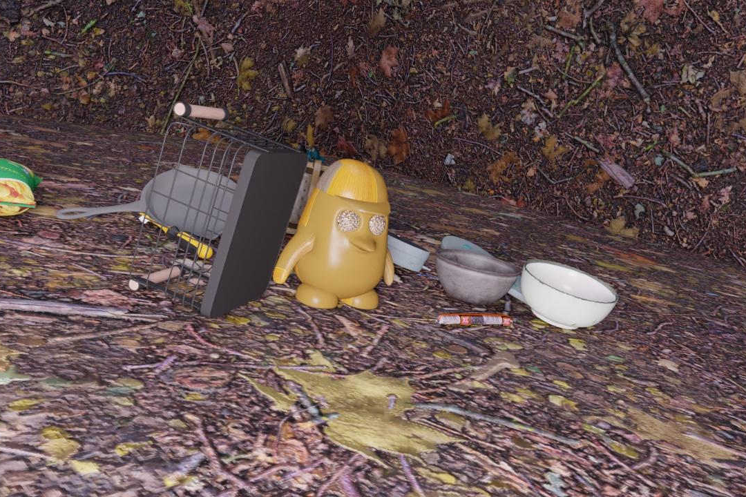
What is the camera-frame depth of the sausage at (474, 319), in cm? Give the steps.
Opposite edges: (436, 318), (512, 319)
Real span parallel to the image plane: about 11.0 cm
Span in pixels = sqrt((512 - 436)^2 + (319 - 318)^2) = 76 px
Focal length: about 630 px
Depth = focal length * real span / span in pixels = 630 * 11.0 / 76 = 91.2 cm
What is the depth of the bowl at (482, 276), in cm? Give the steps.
Opposite edges: (435, 257), (519, 275)
Real span parallel to the image plane: about 14.5 cm
Span in pixels = sqrt((519 - 435)^2 + (275 - 257)^2) = 86 px
Depth = focal length * real span / span in pixels = 630 * 14.5 / 86 = 106.2 cm
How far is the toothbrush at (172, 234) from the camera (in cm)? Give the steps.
Opposite edges: (140, 213), (211, 256)
Real span parallel to the image plane: about 13.8 cm
Span in pixels = sqrt((211 - 140)^2 + (256 - 213)^2) = 83 px
Depth = focal length * real span / span in pixels = 630 * 13.8 / 83 = 104.7 cm
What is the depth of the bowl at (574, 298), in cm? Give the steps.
Opposite edges: (521, 273), (615, 305)
Real span parallel to the image plane: about 16.2 cm
Span in pixels = sqrt((615 - 521)^2 + (305 - 273)^2) = 99 px
Depth = focal length * real span / span in pixels = 630 * 16.2 / 99 = 103.1 cm
